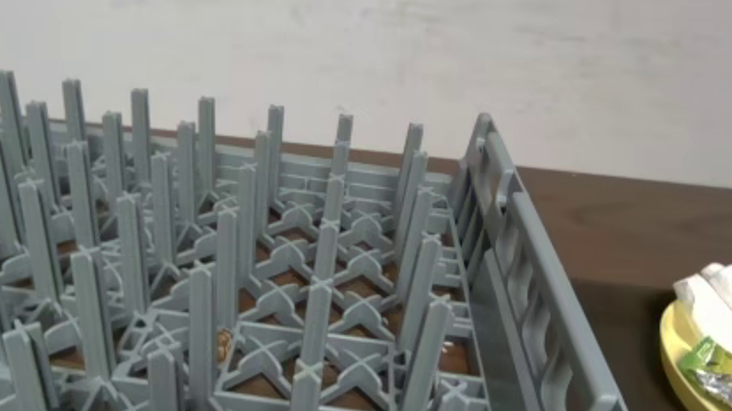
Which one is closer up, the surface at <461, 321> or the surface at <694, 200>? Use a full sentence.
Measured from the camera, the closer of the surface at <461, 321> and the surface at <694, 200> is the surface at <461, 321>.

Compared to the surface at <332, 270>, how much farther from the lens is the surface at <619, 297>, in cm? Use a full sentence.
In this image, the surface at <619, 297> is behind the surface at <332, 270> by roughly 12.6 cm.

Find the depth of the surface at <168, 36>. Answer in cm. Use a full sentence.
The range from the camera to the surface at <168, 36> is 55.3 cm.

